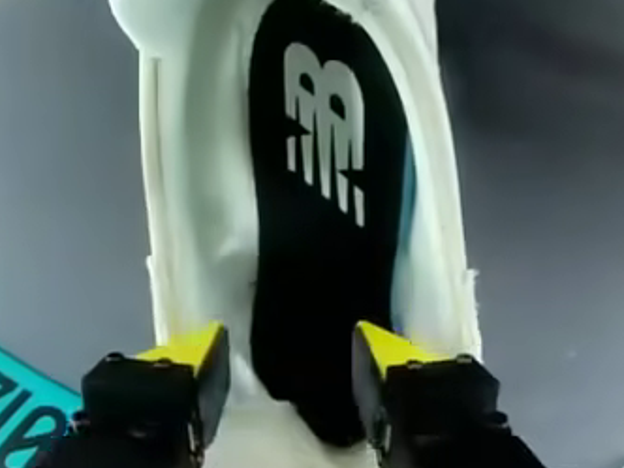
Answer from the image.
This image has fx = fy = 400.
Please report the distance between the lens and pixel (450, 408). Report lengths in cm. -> ~7.7cm
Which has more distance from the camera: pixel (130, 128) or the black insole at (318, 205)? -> Pixel (130, 128)
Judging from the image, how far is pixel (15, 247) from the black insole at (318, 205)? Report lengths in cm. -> ~26.5cm
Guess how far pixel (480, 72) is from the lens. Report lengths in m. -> ~0.147m
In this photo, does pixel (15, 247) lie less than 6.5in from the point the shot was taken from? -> Nope
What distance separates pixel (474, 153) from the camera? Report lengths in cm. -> ~16.3cm
